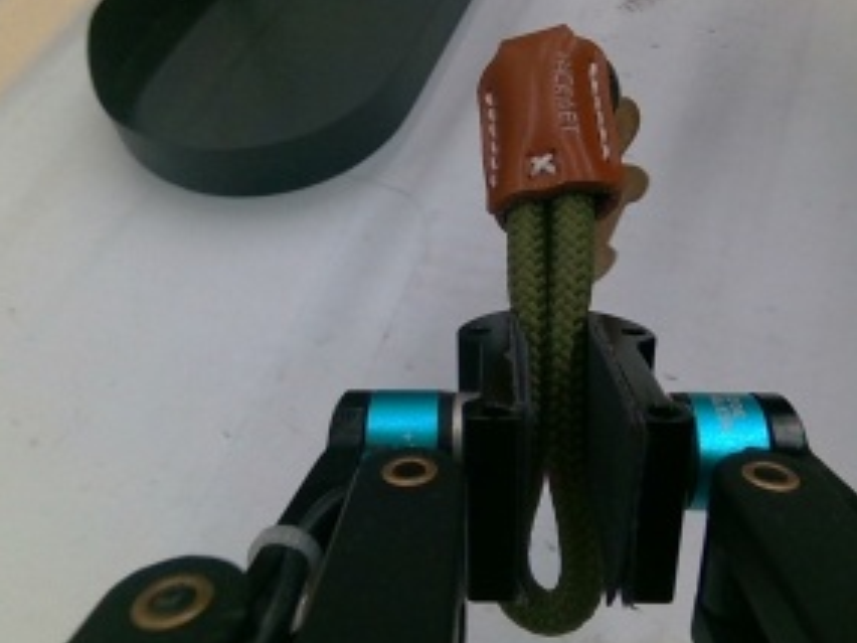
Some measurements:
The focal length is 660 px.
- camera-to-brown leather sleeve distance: 9 cm
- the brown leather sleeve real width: 2 cm
